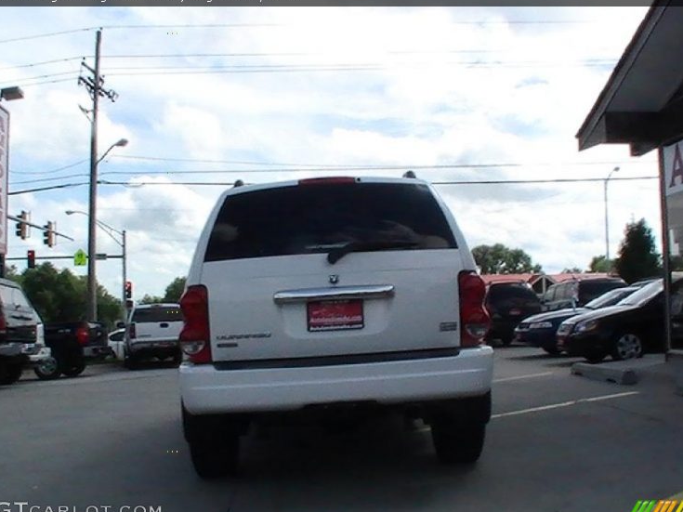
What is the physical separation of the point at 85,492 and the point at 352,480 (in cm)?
196

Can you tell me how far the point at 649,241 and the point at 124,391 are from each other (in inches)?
1495

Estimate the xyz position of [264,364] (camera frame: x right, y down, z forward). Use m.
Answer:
(-0.50, 0.70, 5.32)

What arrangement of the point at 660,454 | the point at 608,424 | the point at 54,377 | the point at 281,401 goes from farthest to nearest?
the point at 54,377 → the point at 608,424 → the point at 660,454 → the point at 281,401

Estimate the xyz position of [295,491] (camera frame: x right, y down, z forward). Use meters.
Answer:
(-0.32, 1.67, 5.86)

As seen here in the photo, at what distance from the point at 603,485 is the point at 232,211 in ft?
10.5

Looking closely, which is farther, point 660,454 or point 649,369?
point 649,369

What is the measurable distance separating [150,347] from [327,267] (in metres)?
17.2

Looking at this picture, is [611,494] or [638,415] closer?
[611,494]

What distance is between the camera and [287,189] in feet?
19.4

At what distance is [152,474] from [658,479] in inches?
150

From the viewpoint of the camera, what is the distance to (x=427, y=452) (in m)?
6.97

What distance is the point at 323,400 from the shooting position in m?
5.22

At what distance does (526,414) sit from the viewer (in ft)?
28.4

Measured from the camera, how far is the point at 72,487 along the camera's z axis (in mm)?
6237

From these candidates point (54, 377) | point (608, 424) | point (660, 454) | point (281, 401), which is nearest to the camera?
point (281, 401)

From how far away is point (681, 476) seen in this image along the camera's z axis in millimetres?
5845

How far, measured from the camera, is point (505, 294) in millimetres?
22835

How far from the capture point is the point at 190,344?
212 inches

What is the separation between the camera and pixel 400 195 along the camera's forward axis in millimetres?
5902

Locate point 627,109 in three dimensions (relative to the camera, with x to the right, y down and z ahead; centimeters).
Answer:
(386, -198, 1114)

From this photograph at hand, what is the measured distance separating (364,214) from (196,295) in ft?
4.20
